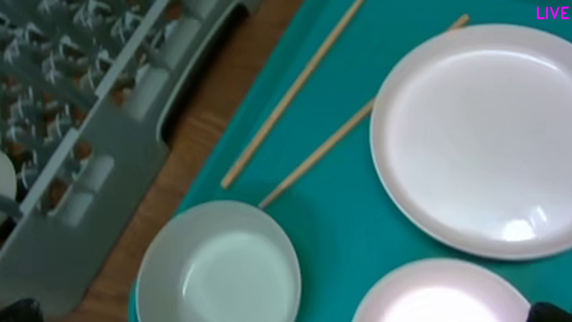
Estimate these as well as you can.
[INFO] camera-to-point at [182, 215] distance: 36.6 centimeters.
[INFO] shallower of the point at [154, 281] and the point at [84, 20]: The point at [154, 281].
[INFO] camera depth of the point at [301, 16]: 44.9 centimeters.
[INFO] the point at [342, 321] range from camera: 36.3 centimeters.
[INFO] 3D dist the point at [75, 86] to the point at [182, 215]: 20.3 centimeters.
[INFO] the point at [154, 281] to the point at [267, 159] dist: 13.3 centimeters.
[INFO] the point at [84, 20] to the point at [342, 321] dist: 37.9 centimeters.
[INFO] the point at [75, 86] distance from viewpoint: 47.6 centimeters.
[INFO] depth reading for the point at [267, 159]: 42.0 centimeters.
